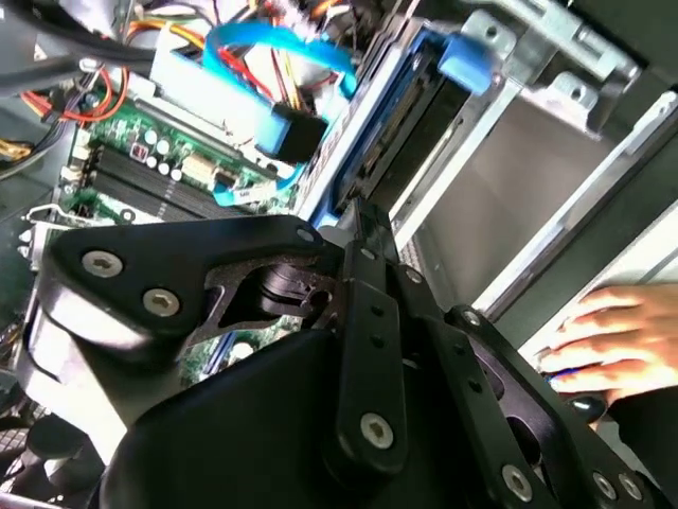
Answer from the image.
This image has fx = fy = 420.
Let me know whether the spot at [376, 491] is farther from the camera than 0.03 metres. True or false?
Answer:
true
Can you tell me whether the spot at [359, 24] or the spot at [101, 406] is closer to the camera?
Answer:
the spot at [101, 406]
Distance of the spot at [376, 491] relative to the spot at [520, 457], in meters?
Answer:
around 0.028 metres
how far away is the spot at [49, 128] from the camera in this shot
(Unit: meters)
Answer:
around 0.297 metres
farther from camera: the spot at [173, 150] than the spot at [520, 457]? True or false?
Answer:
true
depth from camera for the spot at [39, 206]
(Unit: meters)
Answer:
around 0.304 metres
